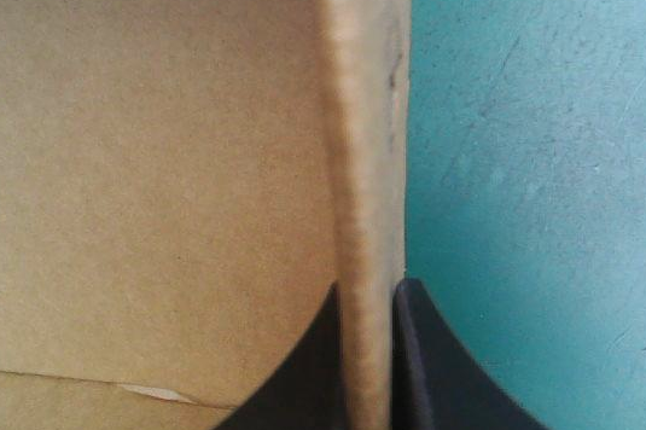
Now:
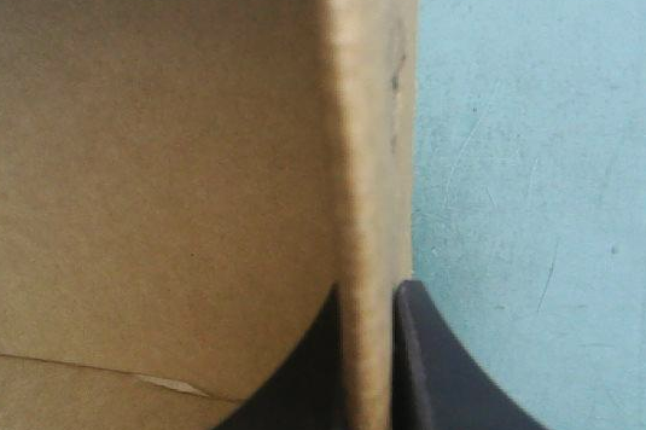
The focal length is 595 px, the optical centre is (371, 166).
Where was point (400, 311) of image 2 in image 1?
on the gripper
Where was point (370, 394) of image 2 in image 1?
moved
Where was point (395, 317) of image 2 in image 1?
on the gripper
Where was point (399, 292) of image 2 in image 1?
on the gripper
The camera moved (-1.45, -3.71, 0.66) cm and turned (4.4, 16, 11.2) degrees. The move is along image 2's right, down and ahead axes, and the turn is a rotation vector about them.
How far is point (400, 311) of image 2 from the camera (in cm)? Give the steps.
Same point in image 1: it moves with the camera, so can't triangulate
Depth ≈ 10.3 cm
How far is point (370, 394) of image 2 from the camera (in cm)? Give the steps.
Same point in image 1: it moved, so can't triangulate
Depth ≈ 8.5 cm
